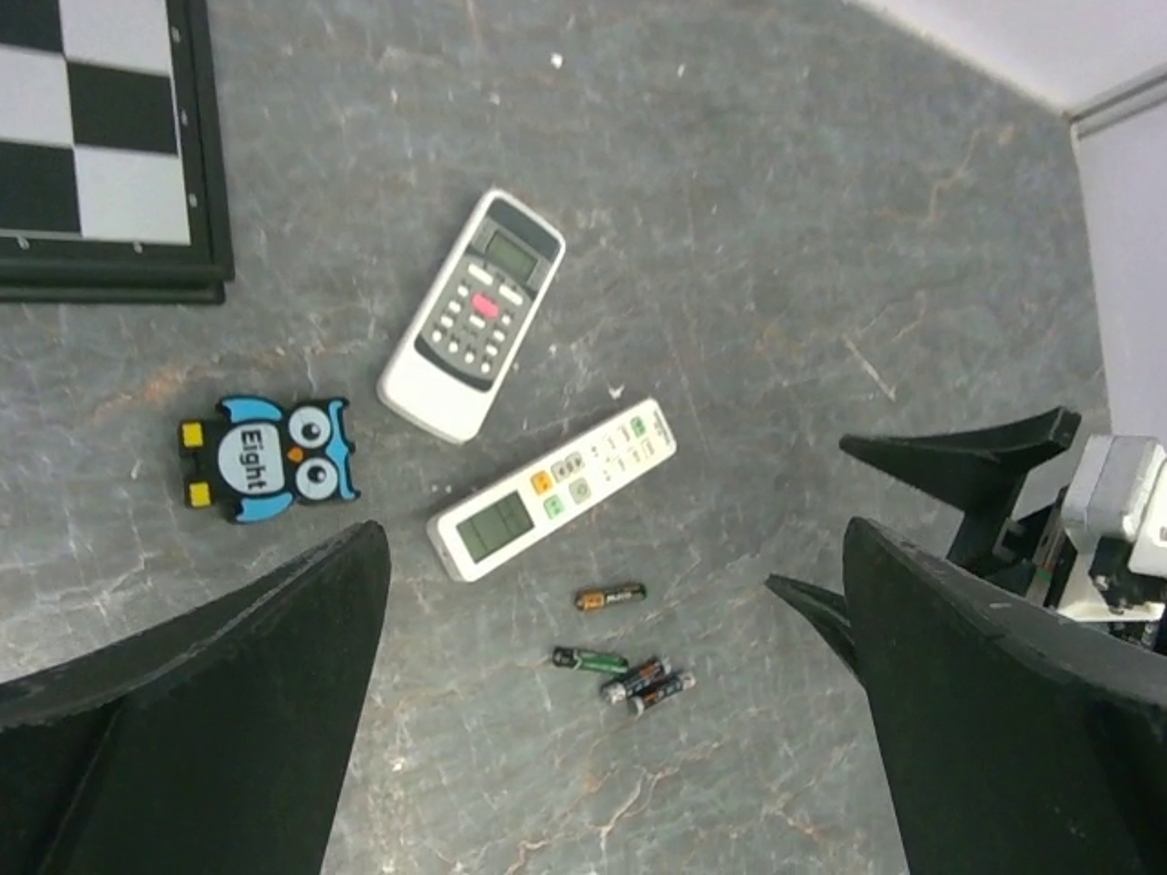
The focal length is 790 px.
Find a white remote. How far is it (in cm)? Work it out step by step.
Pixel: (447, 369)
Edge pixels: (429, 290), (518, 340)
Size in the image = √((518 - 429)² + (340 - 290)²) = 102 px
True size ≈ 5.1 cm
Depth = focal length · true size / size in the image = 790 · 5.1 / 102 = 39.5 cm
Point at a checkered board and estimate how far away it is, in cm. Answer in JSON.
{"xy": [33, 172], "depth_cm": 28.6}
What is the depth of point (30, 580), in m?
0.299
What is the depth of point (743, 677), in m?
0.485
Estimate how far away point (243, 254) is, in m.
0.358
